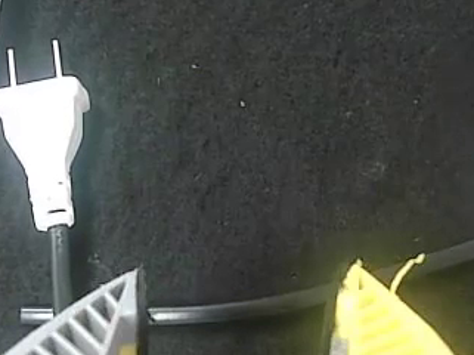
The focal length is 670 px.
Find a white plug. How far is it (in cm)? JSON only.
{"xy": [40, 111], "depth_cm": 17.9}
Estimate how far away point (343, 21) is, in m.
0.202
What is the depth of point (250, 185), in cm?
18.5
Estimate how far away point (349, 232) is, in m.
0.178
